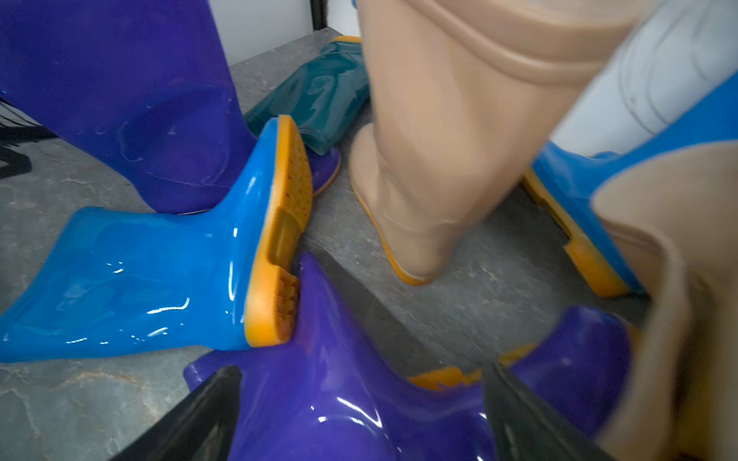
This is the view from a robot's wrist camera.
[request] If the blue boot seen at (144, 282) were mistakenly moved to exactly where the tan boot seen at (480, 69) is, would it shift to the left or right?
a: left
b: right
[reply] b: right
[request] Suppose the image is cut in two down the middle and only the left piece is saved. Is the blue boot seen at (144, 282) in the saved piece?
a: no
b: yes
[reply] b: yes
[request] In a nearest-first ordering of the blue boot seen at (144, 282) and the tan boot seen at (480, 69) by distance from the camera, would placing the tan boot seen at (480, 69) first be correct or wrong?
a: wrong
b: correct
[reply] b: correct
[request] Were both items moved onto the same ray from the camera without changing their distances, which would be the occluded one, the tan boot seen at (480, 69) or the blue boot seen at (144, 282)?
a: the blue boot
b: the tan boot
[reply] a: the blue boot
